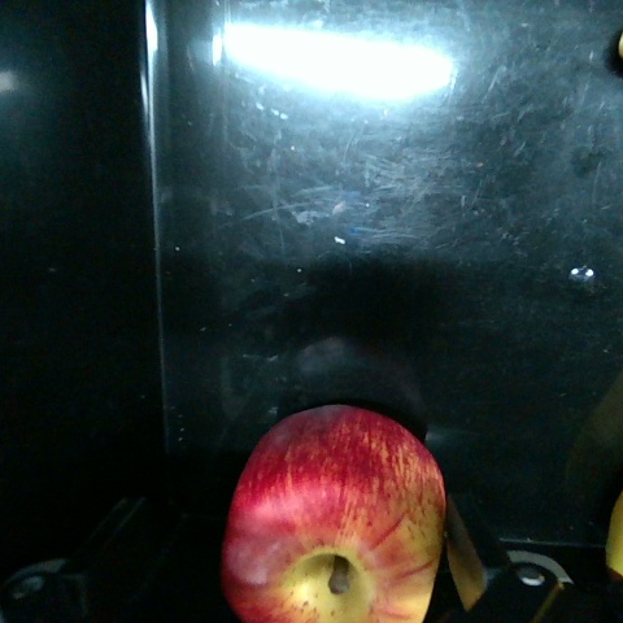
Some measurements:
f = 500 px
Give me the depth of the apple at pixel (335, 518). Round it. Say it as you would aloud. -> thirteen centimetres
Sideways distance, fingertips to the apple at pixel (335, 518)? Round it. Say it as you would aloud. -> one centimetre right
